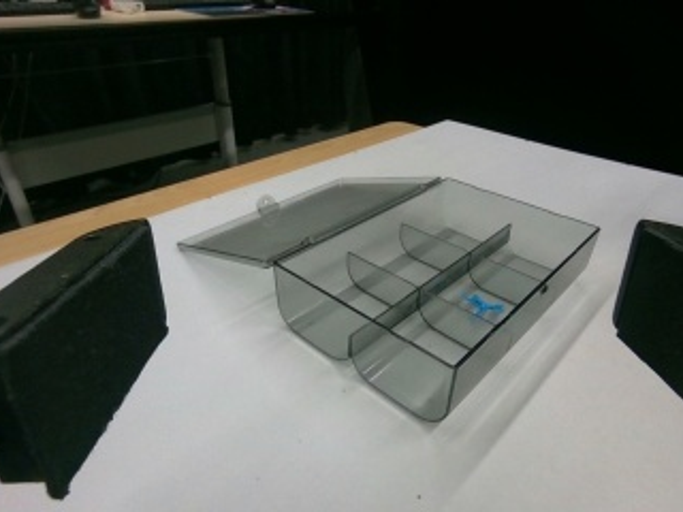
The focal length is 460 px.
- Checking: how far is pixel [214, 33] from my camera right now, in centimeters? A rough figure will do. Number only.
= 123
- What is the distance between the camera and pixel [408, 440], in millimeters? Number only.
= 219
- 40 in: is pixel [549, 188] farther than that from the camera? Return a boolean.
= False
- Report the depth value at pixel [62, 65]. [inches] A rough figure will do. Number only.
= 73
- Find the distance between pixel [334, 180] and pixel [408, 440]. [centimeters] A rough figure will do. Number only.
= 31
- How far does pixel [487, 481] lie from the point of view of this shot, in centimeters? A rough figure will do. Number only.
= 20
